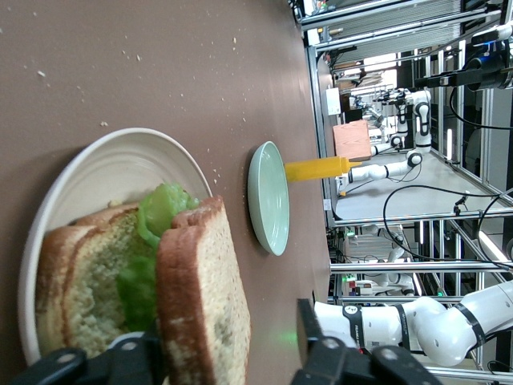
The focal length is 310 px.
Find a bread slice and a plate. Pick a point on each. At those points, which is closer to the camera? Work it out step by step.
Bread slice: at (202, 305), depth: about 11.3 cm
Plate: at (268, 190), depth: about 57.4 cm
Depths: 11.3 < 57.4
Answer: bread slice
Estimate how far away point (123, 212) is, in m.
0.187
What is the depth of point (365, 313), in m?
0.909
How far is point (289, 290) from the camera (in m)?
0.704
